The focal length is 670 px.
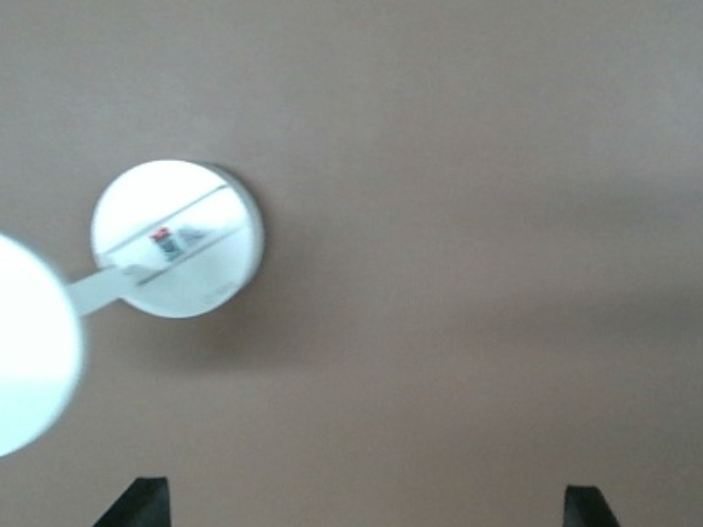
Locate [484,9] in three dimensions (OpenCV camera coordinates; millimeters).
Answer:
(100, -191, 497)

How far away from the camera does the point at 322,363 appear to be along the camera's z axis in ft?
1.793

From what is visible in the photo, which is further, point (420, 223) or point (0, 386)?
point (420, 223)

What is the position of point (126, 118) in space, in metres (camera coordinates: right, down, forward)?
(-0.171, -0.111, 0.529)

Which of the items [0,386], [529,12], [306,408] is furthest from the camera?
[306,408]

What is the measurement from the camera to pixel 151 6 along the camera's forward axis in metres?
0.516

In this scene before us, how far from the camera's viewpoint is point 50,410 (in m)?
0.331

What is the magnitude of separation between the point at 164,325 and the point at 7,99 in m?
0.209

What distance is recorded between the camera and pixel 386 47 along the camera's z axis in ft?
1.663

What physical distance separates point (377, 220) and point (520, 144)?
0.413ft

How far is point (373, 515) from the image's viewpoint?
0.563 m

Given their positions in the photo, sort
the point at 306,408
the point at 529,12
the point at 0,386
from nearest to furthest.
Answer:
the point at 0,386
the point at 529,12
the point at 306,408

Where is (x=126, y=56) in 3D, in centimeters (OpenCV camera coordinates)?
(-16.9, -15.7, 52.2)

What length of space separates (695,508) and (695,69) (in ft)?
1.188

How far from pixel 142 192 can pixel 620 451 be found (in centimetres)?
43.2

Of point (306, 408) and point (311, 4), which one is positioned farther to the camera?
point (306, 408)

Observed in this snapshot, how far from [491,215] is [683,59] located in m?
0.188

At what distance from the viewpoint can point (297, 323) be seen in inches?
21.39

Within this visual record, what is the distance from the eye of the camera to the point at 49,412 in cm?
33.1

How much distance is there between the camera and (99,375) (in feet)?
1.844

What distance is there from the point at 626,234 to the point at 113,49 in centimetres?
42.0

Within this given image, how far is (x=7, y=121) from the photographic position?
0.537 m

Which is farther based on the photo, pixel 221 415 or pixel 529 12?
pixel 221 415
